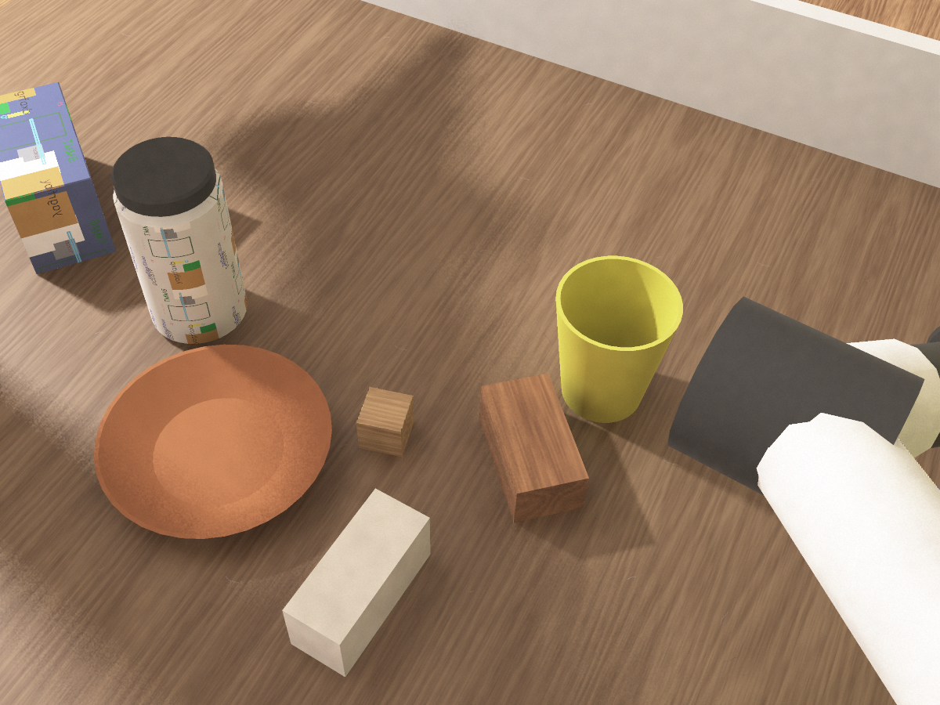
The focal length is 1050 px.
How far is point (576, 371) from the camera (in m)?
0.722
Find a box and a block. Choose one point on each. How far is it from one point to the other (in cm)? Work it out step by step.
Box: at (48, 181), depth ≈ 79.3 cm
Block: at (385, 421), depth ≈ 72.1 cm
Offset in the image plane ≈ 31.4 cm
Depth offset = 79.3 − 72.1 = 7.2 cm
Distance = √(offset in the image plane² + depth offset²) = √(31.4² + 7.2²) = 32.2 cm
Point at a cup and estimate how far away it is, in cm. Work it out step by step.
Position in the image: (616, 319)
Edges: (619, 256), (619, 420)
Size in the image = 420 − 256 = 164 px
Physical size ≈ 11.8 cm
Depth = focal length × physical size ÷ size in the image = 1050 × 11.8 ÷ 164 = 75.5 cm
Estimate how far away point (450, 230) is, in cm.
88.4
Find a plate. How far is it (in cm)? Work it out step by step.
Position in the image: (212, 441)
Edges: (99, 479), (327, 403)
Size in the image = √((327 − 99)² + (479 − 403)²) = 240 px
Physical size ≈ 15.9 cm
Depth = focal length × physical size ÷ size in the image = 1050 × 15.9 ÷ 240 = 69.6 cm
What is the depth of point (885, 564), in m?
0.396
